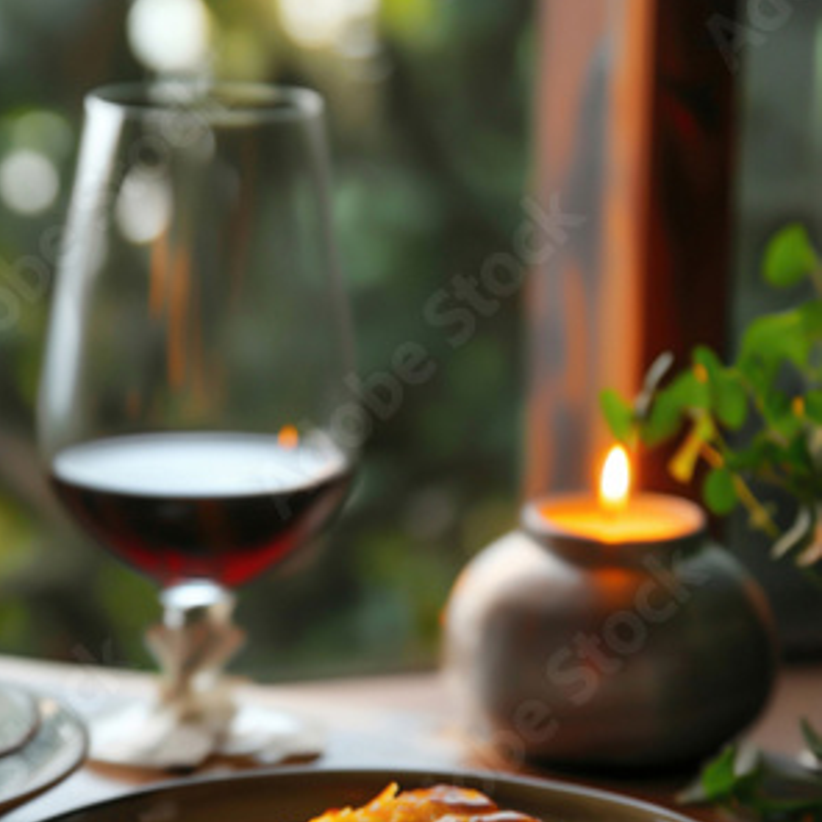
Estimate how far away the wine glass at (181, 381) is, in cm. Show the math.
Opposite edges: (194, 79), (194, 769)
True size ≈ 20.7 cm
Apparent size = 769 − 79 = 690 px
Focal length ≈ 3220 px
Depth = focal length × true size ÷ apparent size = 3220 × 20.7 ÷ 690 = 96.6 cm
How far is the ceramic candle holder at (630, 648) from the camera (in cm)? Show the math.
Opposite edges: (443, 632), (775, 632)
True size ≈ 10.2 cm
Apparent size = 775 − 443 = 332 px
Depth = focal length × true size ÷ apparent size = 3220 × 10.2 ÷ 332 = 98.9 cm
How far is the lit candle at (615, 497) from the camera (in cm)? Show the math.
Opposite edges: (522, 516), (706, 517)
True size ≈ 5.9 cm
Apparent size = √((706 − 522)² + (517 − 516)²) = 184 px
Depth = focal length × true size ÷ apparent size = 3220 × 5.9 ÷ 184 = 103.2 cm
